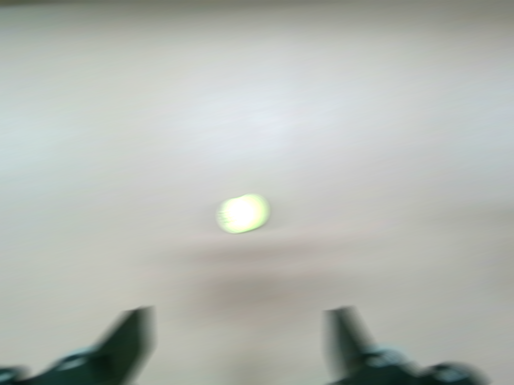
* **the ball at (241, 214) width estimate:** 6.7cm
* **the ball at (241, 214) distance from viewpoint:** 56.6cm
